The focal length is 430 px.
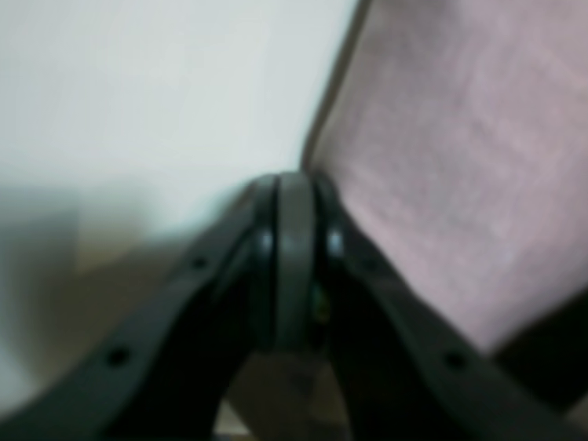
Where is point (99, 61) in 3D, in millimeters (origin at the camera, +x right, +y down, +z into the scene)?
(-42, -34, 91)

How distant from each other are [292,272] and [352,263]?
0.015 meters

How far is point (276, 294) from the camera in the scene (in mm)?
98

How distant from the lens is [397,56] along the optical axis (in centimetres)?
11.3

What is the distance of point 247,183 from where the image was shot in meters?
0.118

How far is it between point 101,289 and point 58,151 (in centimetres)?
4.2

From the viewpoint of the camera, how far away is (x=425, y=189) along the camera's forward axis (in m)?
0.130

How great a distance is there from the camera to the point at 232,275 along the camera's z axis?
0.288 ft

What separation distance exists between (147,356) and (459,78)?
0.106 m

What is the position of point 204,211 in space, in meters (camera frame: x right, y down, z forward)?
(-0.025, -0.003, 0.118)

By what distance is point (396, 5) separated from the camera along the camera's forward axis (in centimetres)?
10.7

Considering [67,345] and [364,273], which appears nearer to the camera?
[364,273]

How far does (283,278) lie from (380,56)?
2.51 inches

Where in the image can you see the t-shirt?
(484, 171)

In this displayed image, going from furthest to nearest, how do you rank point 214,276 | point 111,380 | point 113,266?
point 113,266
point 214,276
point 111,380

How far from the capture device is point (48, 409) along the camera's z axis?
0.176 feet

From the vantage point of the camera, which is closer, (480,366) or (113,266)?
(480,366)

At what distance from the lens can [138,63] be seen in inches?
3.69
